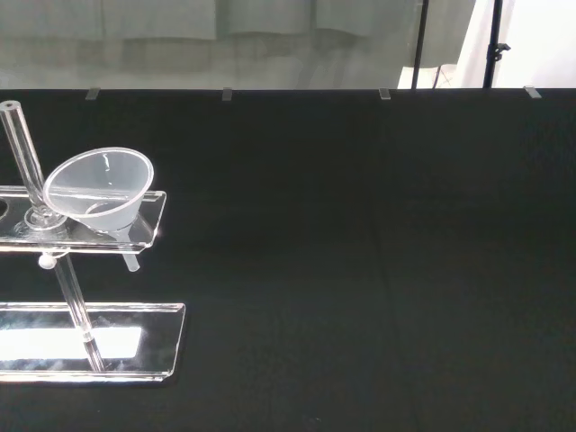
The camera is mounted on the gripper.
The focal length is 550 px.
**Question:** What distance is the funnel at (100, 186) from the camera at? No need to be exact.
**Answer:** 49 cm

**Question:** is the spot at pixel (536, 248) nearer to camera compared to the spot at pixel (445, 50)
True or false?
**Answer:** true

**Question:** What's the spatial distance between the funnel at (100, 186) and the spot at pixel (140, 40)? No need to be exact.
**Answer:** 71 cm

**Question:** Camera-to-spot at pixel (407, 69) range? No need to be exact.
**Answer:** 119 cm

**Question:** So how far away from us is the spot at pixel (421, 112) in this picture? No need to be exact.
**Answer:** 100 cm

